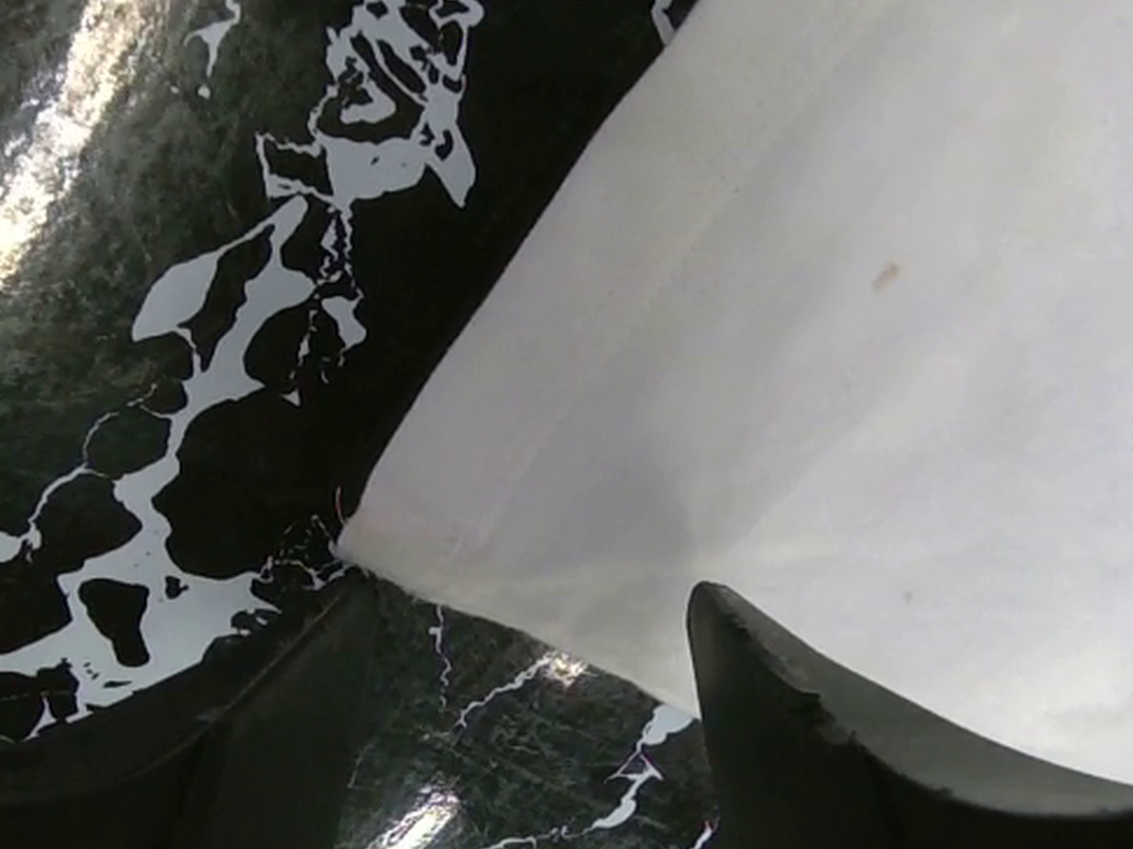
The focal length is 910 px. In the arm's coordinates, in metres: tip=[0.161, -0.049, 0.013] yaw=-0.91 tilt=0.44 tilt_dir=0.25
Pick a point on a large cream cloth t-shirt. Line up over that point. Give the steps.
Large cream cloth t-shirt: pixel (884, 334)
Spot straight below the gripper: (517, 585)
Error right in the image ≈ 0.060 m
Error up in the image ≈ 0.042 m
Image right, in the arm's axes = (cos(yaw), sin(yaw)) = (cos(-0.91), sin(-0.91)) = (0.614, -0.790)
Image up, in the arm's axes = (-sin(yaw), cos(yaw)) = (0.790, 0.614)
Move = error right × image right + error up × image up = 0.060 × (0.614, -0.790) + 0.042 × (0.790, 0.614) = (0.070, -0.022) m
Target = tip + move = (0.161, -0.049) + (0.070, -0.022) = (0.231, -0.071) m
Length of the move = √(0.070² + (-0.022)²) = 0.073 m
Lined up already (within 0.02 m)? 0.073 ≥ 0.02, so no
